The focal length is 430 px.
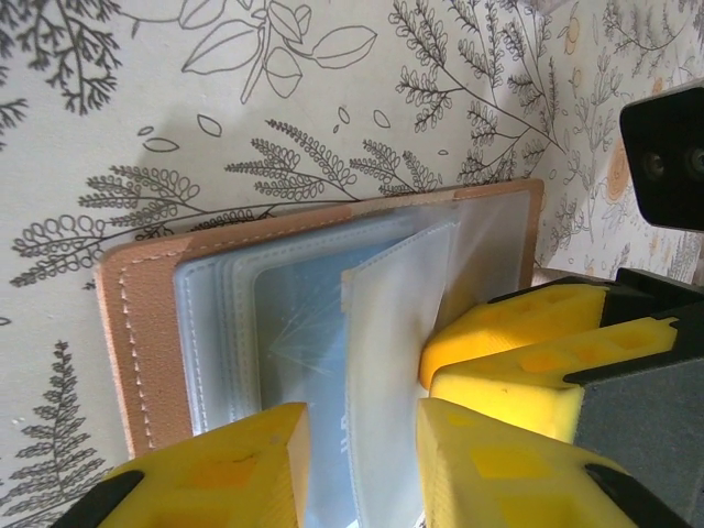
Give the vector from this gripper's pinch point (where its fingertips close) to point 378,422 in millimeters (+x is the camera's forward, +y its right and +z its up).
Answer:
(40, 5, -15)

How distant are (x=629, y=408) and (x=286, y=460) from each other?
0.08 m

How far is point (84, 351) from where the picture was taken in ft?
0.26

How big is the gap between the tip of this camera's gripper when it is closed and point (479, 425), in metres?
0.03

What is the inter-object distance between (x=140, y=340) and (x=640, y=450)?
11.1 centimetres

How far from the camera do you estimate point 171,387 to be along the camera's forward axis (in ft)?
0.28

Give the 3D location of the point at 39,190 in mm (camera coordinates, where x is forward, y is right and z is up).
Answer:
(68, -51, 12)

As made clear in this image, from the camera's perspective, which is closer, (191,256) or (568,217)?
(191,256)

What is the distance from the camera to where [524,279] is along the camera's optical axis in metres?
0.19

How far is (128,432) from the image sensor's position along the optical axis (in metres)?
0.09

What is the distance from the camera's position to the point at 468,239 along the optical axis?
0.494 feet

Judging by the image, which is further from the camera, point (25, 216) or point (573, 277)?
point (573, 277)

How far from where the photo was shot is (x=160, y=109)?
3.04 inches

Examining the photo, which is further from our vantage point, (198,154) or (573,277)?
(573,277)

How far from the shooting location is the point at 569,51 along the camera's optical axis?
0.17m

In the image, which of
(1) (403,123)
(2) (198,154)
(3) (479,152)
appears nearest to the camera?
(2) (198,154)

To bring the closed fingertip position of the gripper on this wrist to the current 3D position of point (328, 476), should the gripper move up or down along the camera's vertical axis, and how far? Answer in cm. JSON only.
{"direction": "down", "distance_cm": 2.7}

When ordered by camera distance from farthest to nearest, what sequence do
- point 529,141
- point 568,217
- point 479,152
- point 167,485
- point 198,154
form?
1. point 568,217
2. point 529,141
3. point 479,152
4. point 198,154
5. point 167,485

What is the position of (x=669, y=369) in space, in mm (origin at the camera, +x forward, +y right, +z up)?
(93, 69, -23)

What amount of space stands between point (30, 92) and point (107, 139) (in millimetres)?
12

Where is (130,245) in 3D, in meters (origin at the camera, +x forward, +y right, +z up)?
(0.077, -0.041, 0.003)

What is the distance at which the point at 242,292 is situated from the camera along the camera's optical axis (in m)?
0.09

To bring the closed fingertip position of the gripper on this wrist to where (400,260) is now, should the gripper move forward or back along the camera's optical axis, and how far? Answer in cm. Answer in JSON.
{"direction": "forward", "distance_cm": 3.1}

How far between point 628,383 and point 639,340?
19mm

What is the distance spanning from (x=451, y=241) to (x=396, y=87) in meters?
0.05

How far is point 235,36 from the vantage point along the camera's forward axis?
8.3 cm
